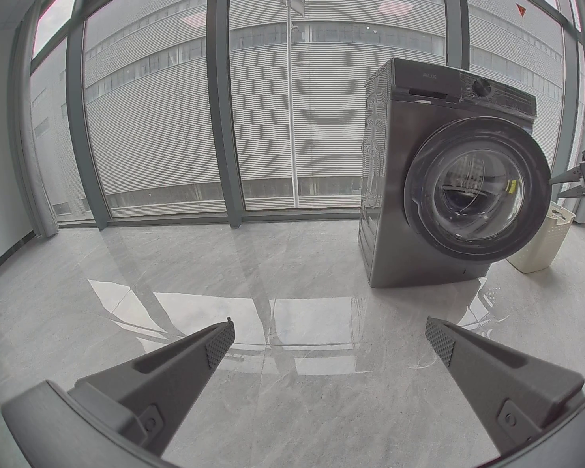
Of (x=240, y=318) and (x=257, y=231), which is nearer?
(x=240, y=318)

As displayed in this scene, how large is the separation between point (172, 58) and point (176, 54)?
4.3 cm

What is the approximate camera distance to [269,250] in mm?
1152

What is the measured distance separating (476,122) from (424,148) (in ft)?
0.671

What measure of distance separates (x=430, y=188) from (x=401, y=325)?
1.626 feet

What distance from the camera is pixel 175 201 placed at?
5.058 feet

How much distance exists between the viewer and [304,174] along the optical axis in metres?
1.352

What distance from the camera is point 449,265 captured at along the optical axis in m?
0.695

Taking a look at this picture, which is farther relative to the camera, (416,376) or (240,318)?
(240,318)

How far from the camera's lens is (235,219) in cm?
140.6

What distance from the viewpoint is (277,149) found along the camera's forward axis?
128.5 centimetres

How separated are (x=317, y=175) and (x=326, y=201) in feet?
0.663

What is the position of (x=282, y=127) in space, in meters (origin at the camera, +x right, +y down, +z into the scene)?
(-0.079, -0.674, 1.205)

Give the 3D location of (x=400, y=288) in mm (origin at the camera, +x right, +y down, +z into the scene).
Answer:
(453, 241, 789)

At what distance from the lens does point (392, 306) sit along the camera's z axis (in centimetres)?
72.4

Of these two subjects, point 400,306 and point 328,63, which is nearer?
point 400,306

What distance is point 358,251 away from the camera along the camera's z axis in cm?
105.8

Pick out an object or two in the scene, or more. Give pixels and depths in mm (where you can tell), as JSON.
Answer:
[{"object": "machine", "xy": [437, 178], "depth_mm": 527}, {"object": "basket", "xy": [540, 237]}]
